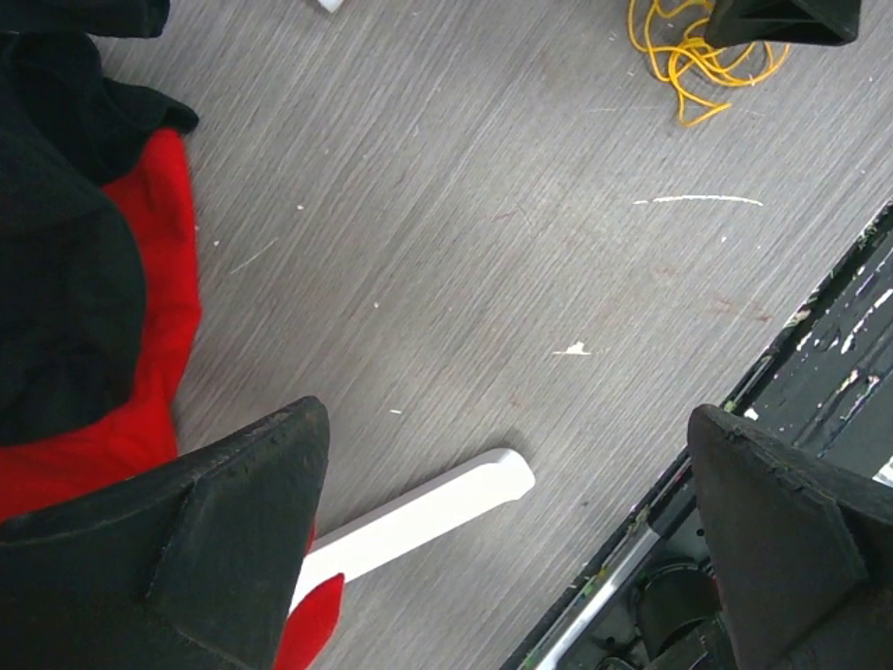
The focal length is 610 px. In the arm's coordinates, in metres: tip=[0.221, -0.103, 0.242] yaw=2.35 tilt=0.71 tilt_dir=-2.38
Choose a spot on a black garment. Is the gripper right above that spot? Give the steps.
Black garment: pixel (4, 320)
Spot straight below the gripper: (505, 306)
Gap right in the image ≈ -0.282 m
Gap up in the image ≈ -0.004 m
Image right, in the arm's axes = (cos(yaw), sin(yaw)) = (cos(2.35), sin(2.35)) = (-0.703, 0.711)
Image up, in the arm's axes = (-sin(yaw), cos(yaw)) = (-0.711, -0.703)
Move = gap right × image right + gap up × image up = -0.282 × (-0.703, 0.711) + (-0.004) × (-0.711, -0.703) = (0.201, -0.198) m
Goal = tip + move = (0.221, -0.103) + (0.201, -0.198) = (0.422, -0.301) m
Length of the move = √(0.201² + (-0.198)²) = 0.282 m
Lined up (within 0.02 m)? 0.282 ≥ 0.02, so no
